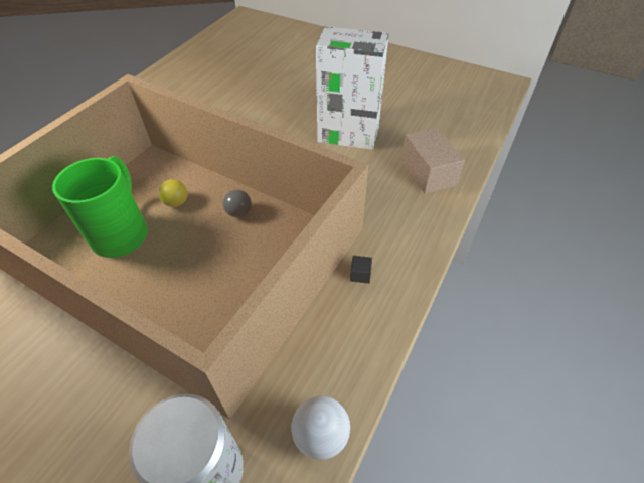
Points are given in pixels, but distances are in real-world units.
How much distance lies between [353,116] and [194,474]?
1.753 ft

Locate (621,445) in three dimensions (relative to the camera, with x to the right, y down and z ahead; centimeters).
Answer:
(67.9, 46.2, 101.1)

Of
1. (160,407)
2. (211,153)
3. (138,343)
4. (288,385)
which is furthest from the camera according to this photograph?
(211,153)

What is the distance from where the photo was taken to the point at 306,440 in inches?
15.97

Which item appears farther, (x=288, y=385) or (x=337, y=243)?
(x=337, y=243)

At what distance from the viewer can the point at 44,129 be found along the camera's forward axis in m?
0.580

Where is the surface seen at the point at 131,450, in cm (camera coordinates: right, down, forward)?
(-14.7, 16.1, 34.4)

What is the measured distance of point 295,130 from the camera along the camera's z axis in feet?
2.520

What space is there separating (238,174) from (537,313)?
957 mm

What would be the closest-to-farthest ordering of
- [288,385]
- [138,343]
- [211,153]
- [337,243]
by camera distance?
[138,343] < [288,385] < [337,243] < [211,153]

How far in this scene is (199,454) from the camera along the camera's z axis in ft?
1.117

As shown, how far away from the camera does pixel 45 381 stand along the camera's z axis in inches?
19.31

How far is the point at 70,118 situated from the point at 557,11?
0.795 metres

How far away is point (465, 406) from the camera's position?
1069 mm

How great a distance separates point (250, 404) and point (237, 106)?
0.546 m

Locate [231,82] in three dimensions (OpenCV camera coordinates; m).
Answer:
(-0.175, -0.309, 0.865)

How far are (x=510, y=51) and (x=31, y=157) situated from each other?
0.823 meters

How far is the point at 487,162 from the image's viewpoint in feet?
2.336

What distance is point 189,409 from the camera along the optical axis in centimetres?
36.2

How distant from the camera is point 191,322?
0.532 metres

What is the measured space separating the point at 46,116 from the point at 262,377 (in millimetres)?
1819

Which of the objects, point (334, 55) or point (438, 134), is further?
point (438, 134)

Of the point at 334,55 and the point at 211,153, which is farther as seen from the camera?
the point at 211,153
